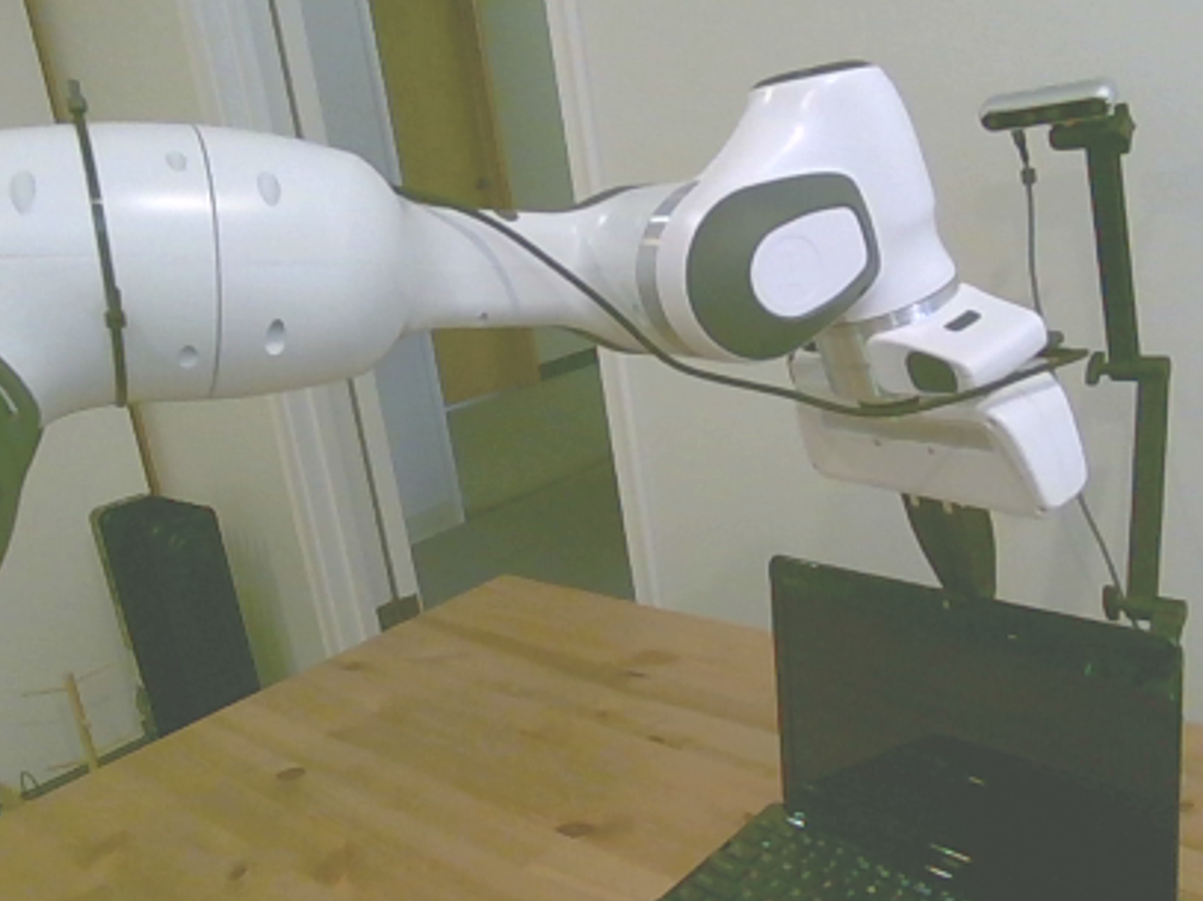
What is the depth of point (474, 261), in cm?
60.2
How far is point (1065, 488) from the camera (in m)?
0.611
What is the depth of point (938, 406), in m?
0.624
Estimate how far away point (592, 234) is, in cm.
63.9
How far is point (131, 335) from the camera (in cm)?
42.4
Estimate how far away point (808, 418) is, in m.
0.747
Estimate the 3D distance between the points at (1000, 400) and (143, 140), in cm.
40.6
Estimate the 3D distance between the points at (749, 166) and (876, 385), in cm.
14.3
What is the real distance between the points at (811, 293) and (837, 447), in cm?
18.8
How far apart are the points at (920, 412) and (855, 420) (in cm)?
6.4
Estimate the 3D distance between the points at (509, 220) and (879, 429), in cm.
24.7
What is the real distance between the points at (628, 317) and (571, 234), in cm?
6.0
